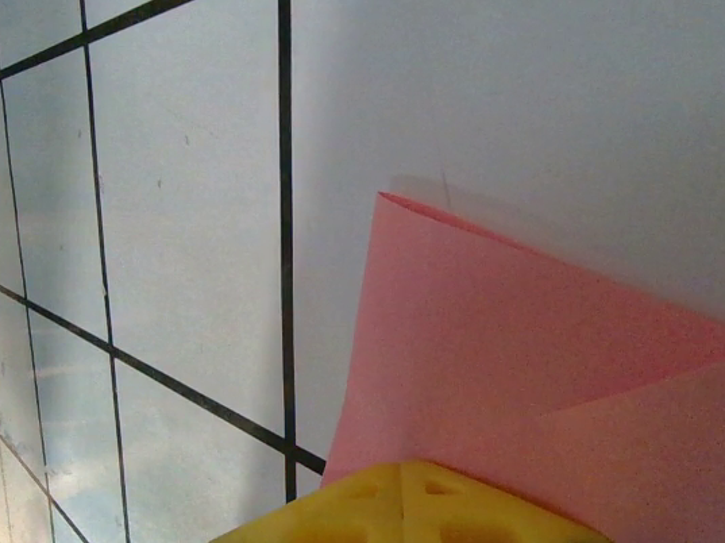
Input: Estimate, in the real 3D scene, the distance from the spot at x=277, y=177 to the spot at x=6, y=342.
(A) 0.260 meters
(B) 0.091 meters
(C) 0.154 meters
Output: (A)
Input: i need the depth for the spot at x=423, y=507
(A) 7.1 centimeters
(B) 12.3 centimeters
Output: (A)
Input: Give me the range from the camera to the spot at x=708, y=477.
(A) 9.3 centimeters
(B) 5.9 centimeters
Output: (B)
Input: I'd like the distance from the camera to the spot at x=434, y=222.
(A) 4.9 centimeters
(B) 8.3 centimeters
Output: (B)
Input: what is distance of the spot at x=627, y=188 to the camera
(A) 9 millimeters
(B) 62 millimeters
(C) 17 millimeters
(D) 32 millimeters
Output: (B)
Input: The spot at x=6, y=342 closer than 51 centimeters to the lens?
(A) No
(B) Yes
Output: (B)
